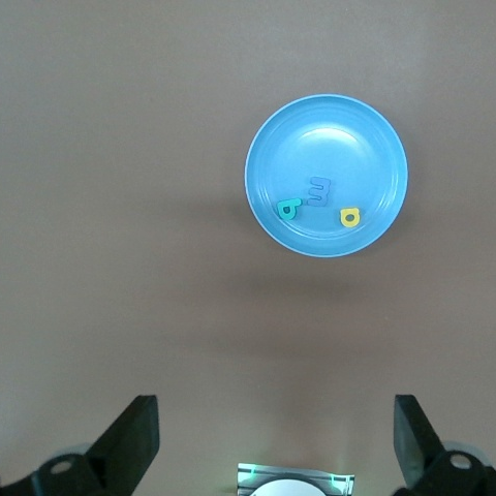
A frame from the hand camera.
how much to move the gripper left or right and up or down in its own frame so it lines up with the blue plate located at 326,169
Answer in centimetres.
The gripper should go 3.9 centimetres to the right and 13.5 centimetres up.
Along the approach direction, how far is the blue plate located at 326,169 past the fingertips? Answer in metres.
About 0.351 metres along the axis.
